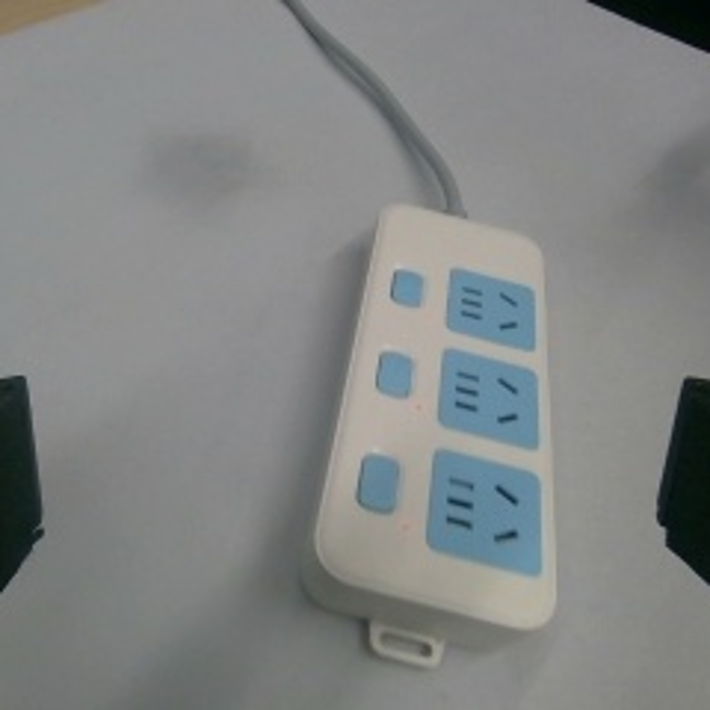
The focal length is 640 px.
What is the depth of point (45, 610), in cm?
18.2
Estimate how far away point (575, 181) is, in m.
0.35
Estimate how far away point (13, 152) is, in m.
0.30
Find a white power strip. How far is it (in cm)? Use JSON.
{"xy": [430, 551], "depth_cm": 18.0}
